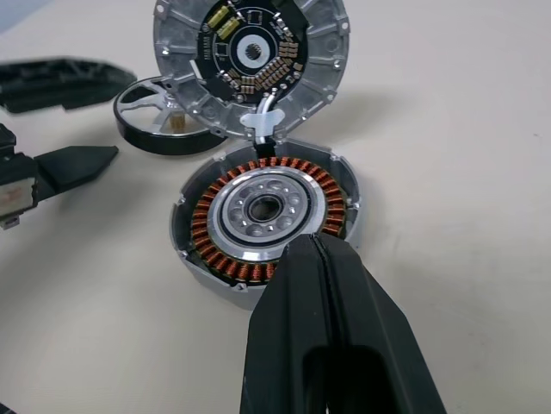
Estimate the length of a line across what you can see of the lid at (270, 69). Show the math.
Physical size ≈ 8.9 cm
Endpoints: (160, 69), (343, 69)
Size in pixels = 343 - 160 = 183 px
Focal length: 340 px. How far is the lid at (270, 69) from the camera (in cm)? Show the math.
Distance from the camera = focal length · physical size / size in pixels = 340 · 8.9 / 183 = 16.5 cm
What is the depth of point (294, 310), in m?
0.064
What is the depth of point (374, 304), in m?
0.065
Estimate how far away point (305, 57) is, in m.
0.163
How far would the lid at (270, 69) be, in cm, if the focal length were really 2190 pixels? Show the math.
Distance from the camera = focal length · physical size / size in pixels = 2190 · 8.9 / 183 = 106.5 cm
